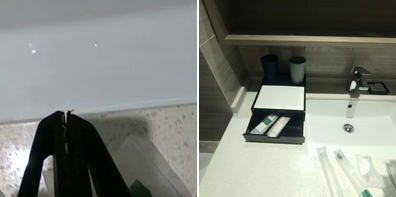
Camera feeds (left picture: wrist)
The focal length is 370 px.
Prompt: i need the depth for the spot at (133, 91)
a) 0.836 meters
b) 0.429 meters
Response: b) 0.429 meters

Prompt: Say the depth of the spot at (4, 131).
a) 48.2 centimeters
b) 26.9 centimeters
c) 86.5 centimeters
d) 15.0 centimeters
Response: b) 26.9 centimeters

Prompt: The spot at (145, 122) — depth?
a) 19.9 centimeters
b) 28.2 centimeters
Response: b) 28.2 centimeters

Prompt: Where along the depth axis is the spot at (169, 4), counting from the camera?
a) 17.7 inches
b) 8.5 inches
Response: a) 17.7 inches

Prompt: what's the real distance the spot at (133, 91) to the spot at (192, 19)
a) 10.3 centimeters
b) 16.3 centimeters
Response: a) 10.3 centimeters

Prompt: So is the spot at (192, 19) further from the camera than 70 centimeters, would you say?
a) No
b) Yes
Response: a) No

